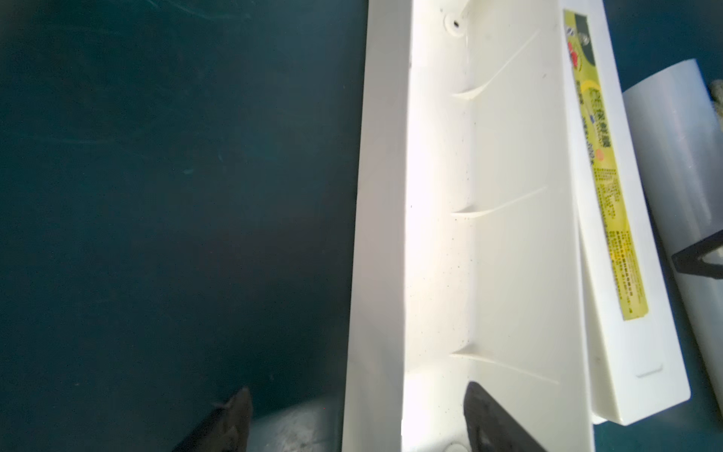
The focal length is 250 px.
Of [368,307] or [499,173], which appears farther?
[499,173]

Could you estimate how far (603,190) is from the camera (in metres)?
0.164

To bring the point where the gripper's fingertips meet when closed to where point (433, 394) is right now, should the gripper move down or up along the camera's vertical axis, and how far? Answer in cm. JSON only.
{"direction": "down", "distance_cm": 3.7}

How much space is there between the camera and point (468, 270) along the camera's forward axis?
0.550 ft

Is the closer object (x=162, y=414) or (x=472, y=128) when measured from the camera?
(x=162, y=414)

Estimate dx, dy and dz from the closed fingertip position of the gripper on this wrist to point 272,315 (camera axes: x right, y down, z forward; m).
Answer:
(-0.044, -0.013, 0.036)

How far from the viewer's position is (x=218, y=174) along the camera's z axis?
133mm

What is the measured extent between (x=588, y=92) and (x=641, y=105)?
0.081 m

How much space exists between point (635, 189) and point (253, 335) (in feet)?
0.858

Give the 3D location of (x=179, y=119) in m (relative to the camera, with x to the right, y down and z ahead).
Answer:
(-0.092, -0.058, 0.131)

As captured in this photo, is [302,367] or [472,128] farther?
[472,128]

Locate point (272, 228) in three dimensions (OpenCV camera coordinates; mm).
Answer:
(-46, -5, 137)

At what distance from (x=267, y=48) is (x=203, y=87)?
43mm

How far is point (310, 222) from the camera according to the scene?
0.471 feet

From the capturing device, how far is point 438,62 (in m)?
0.180

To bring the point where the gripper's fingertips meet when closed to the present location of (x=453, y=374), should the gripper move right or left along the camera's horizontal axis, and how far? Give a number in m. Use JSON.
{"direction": "right", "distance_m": 0.059}

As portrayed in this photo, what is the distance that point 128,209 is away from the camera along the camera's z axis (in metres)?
0.120

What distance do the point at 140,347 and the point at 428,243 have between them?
0.516 feet

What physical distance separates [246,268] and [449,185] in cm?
13.5

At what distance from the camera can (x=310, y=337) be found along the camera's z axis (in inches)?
5.32

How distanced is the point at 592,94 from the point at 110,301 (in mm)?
302

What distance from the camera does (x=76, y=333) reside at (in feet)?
0.355

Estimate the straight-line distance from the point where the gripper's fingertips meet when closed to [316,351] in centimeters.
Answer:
4.6

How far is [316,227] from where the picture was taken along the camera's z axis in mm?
144

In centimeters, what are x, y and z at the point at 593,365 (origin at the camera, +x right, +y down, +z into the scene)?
(14.2, 7.1, 15.1)
